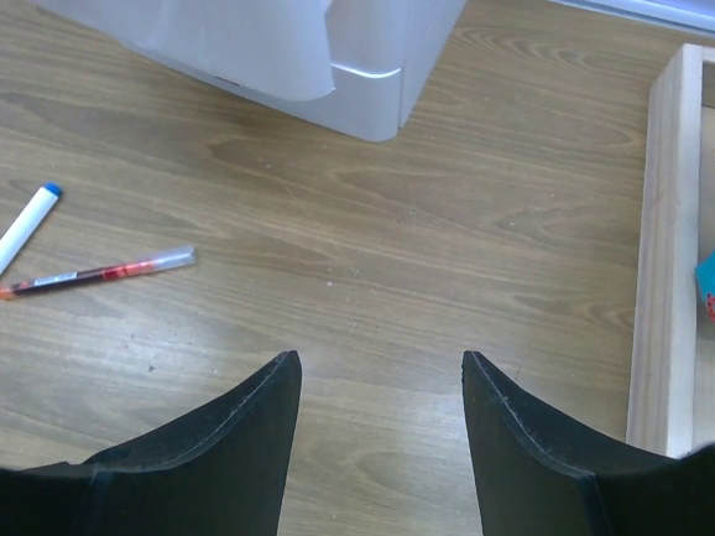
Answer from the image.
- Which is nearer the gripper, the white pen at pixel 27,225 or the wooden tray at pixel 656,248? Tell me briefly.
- The wooden tray is the closer one.
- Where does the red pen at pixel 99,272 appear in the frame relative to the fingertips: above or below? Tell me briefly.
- In the frame, the red pen at pixel 99,272 is above the fingertips.
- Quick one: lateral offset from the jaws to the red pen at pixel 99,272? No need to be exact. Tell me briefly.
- 21cm left, approximately.
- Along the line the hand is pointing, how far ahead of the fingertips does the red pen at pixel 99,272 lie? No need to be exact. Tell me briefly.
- Around 17cm forward.
